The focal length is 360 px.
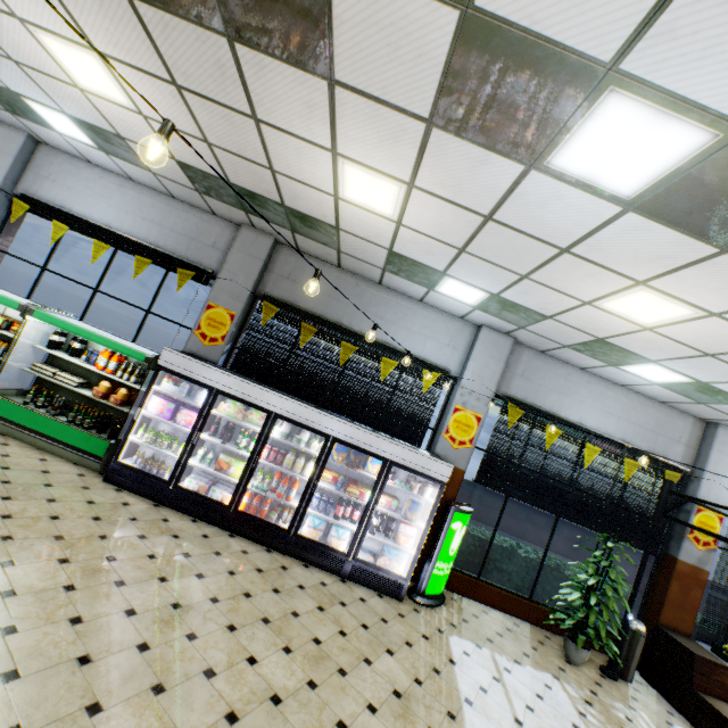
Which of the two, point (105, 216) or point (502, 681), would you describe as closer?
point (502, 681)

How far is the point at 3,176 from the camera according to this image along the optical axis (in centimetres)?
691

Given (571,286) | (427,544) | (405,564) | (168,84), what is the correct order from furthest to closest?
(427,544) → (405,564) → (571,286) → (168,84)

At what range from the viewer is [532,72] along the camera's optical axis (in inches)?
89.7

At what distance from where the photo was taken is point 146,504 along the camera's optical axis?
5555 mm

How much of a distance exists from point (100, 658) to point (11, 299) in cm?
582

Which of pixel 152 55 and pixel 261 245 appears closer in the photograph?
pixel 152 55

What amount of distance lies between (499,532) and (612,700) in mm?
9784

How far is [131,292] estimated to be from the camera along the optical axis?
70875 millimetres

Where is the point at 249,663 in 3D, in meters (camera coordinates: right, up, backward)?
(-1.09, -2.85, -3.46)

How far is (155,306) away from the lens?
67.4 meters

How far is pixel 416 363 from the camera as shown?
24.2 ft

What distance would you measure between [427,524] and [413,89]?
569 cm

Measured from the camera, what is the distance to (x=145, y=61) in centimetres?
365

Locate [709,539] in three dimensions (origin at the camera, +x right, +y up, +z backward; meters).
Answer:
(6.68, -3.40, -7.05)

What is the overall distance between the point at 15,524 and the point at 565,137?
6435 millimetres

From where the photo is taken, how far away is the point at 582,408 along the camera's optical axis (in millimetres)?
7383

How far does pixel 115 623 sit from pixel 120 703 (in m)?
0.80

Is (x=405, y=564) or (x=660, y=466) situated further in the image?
(x=660, y=466)

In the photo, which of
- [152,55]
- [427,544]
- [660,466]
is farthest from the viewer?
[660,466]

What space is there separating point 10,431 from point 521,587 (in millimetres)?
9540

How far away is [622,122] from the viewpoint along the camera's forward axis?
235 centimetres

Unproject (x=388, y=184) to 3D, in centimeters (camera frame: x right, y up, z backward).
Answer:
(27, 197, -401)
